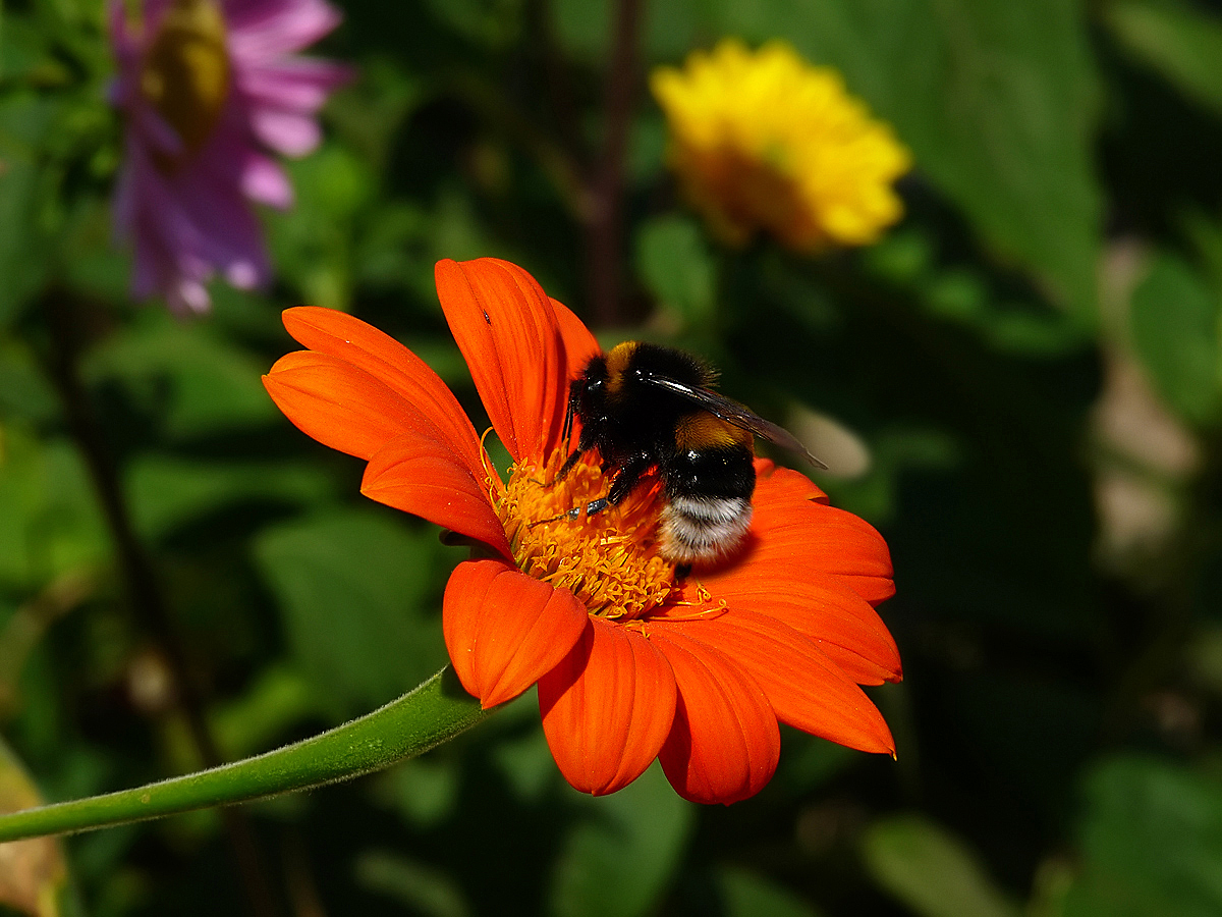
In this photo, of the yellow flower at (x=780, y=147) and the orange petal at (x=795, y=678), the more distant one is the yellow flower.
Measured from the camera, the bumblebee is 18.8 cm away.
Judging by eye, the point at (x=228, y=445) is 27.6 cm from the camera.
